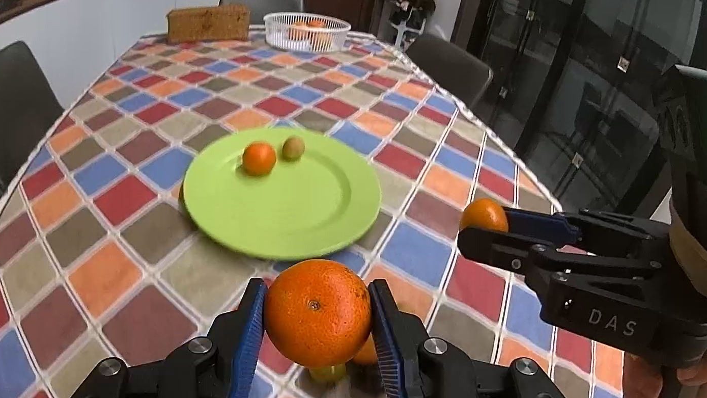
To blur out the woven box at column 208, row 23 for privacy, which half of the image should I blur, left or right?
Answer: left
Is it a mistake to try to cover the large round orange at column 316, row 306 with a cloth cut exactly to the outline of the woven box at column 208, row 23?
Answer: no
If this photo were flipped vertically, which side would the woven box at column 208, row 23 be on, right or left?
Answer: left
